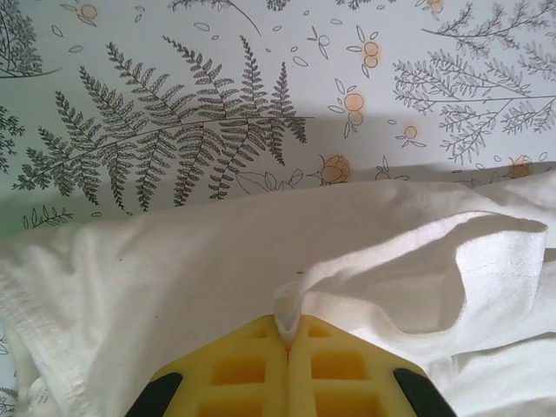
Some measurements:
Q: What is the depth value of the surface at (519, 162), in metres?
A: 0.237 m
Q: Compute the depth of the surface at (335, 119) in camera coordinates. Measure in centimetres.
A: 20.8 cm
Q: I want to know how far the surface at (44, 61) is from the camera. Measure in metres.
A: 0.174 m
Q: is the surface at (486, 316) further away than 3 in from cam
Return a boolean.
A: true
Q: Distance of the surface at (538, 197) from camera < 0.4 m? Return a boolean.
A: true
